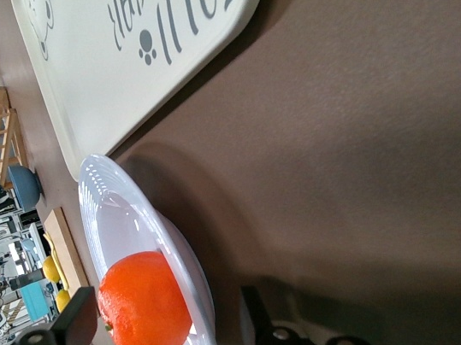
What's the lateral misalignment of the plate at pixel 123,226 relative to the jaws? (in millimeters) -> My estimate is 45 mm left.
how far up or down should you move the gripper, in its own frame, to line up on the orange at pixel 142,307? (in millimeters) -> The gripper should go 24 mm down.
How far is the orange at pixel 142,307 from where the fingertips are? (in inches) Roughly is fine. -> It measures 2 in.
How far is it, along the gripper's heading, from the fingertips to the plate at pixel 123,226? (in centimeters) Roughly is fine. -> Approx. 12 cm.
